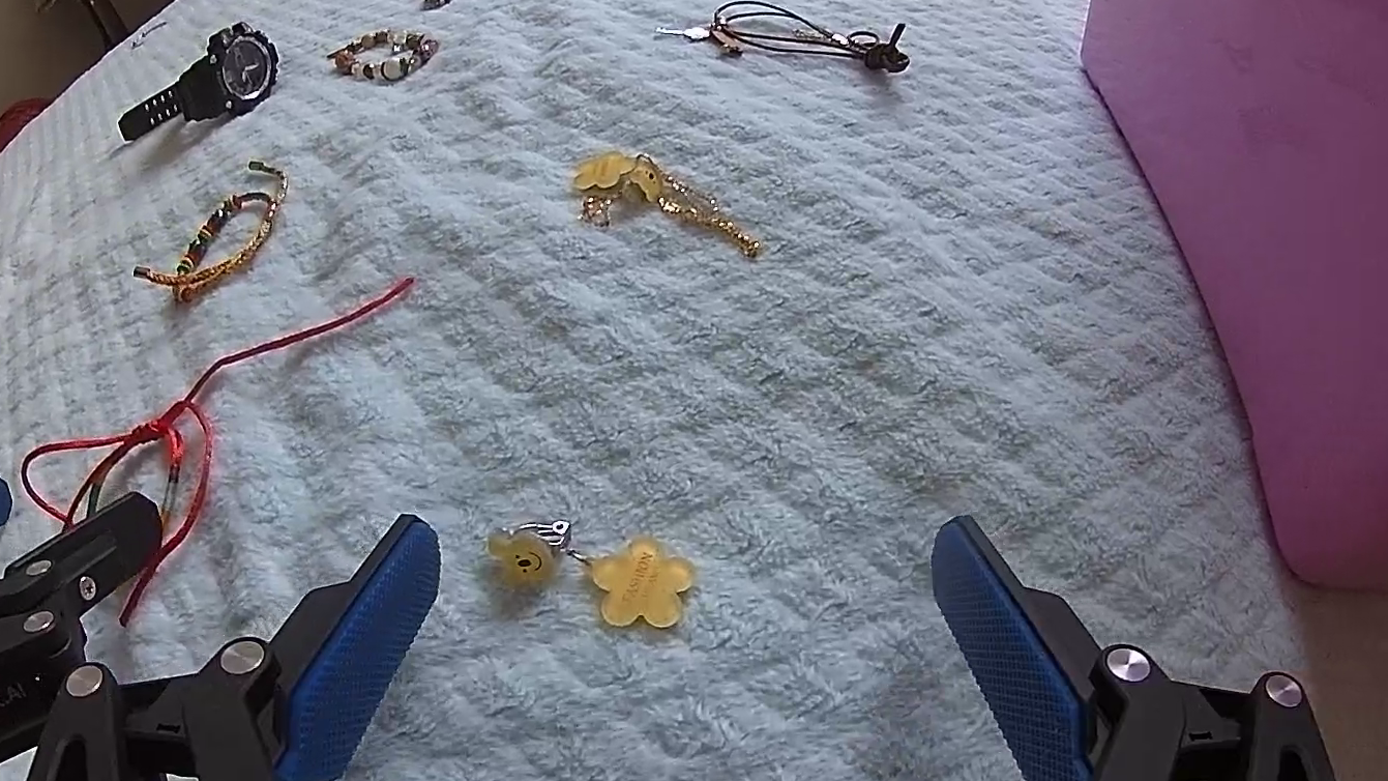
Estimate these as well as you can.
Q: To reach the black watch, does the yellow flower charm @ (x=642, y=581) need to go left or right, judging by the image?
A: left
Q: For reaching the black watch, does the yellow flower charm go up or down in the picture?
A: up
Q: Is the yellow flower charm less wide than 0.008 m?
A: No
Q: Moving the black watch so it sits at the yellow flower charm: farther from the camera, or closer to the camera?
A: closer
